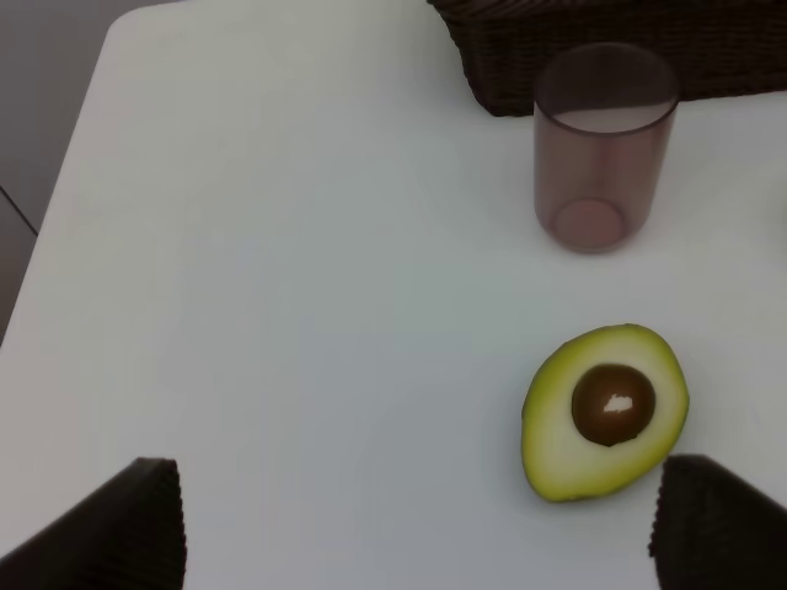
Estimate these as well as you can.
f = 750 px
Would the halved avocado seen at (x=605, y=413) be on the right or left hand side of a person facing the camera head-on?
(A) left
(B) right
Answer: A
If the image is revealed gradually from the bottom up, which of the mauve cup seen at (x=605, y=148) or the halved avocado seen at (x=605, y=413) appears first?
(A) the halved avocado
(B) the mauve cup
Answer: A
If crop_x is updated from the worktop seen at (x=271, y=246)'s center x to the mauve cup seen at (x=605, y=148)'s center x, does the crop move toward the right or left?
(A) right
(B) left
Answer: A
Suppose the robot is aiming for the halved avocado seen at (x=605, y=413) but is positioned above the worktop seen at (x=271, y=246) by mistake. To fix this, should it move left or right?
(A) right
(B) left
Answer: A
